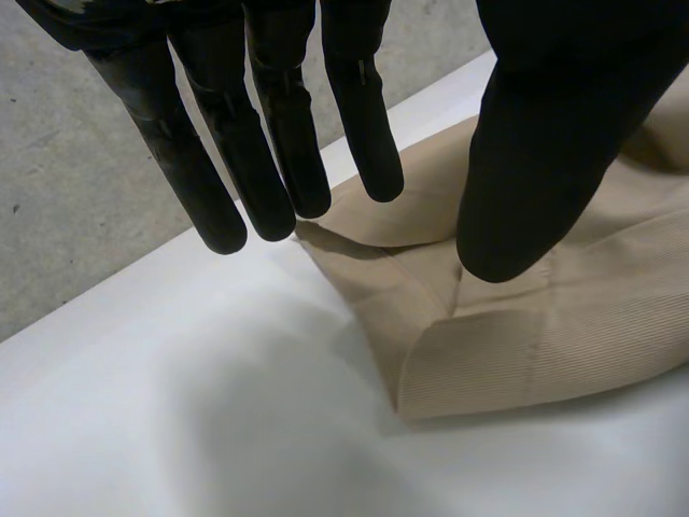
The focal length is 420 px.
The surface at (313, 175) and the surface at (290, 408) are 9 centimetres apart.
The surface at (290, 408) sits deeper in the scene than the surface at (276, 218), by 3 centimetres.
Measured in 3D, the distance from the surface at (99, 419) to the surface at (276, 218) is 15 centimetres.
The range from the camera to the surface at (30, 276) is 41 centimetres.
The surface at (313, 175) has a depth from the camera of 14 centimetres.
